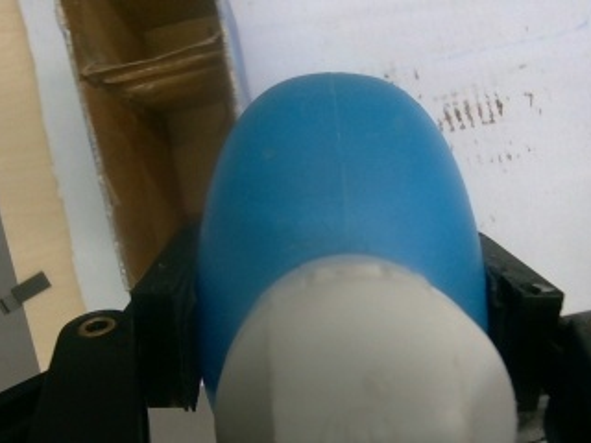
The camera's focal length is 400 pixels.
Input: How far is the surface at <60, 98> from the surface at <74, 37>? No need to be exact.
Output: They're about 20 cm apart.
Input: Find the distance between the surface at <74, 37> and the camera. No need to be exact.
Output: About 27 cm.
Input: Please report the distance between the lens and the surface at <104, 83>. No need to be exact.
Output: 29 cm, roughly.
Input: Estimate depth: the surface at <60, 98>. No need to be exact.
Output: 43 cm or so.
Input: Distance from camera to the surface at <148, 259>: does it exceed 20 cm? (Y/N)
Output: Y.
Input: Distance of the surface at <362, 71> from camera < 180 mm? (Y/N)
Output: N.
